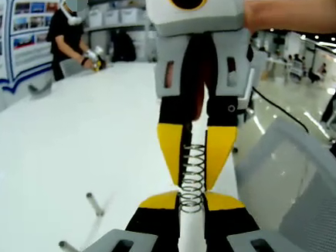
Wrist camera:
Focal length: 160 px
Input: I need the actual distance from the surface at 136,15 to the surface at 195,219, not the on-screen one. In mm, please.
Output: approx. 2509 millimeters
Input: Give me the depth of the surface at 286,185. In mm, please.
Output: approx. 211 millimeters
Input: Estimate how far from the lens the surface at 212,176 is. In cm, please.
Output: approx. 10.6 centimeters
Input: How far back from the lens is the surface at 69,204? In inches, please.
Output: approx. 9.8 inches
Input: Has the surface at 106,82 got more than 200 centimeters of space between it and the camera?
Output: no
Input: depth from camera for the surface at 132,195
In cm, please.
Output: approx. 28.8 centimeters
